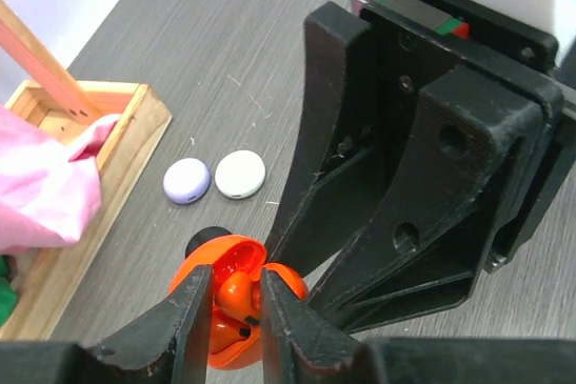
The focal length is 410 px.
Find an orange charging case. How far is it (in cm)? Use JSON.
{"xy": [230, 253], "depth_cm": 15.0}
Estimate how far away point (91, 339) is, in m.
0.382
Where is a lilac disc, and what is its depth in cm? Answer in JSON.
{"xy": [187, 178], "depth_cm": 40.7}
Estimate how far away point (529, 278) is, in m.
0.277
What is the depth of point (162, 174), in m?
0.451
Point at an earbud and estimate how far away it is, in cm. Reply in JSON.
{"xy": [234, 299], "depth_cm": 14.3}
